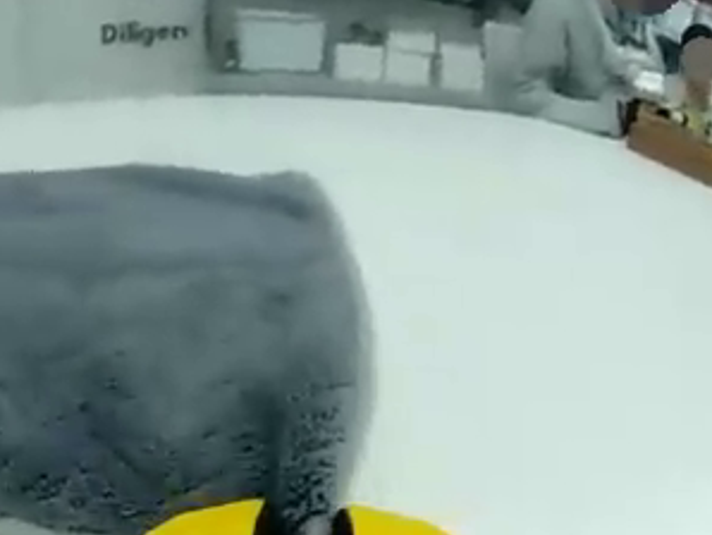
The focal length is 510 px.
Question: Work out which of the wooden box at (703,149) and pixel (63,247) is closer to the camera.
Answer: pixel (63,247)

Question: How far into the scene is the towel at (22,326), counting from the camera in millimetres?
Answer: 171

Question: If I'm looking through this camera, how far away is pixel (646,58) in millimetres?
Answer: 1019

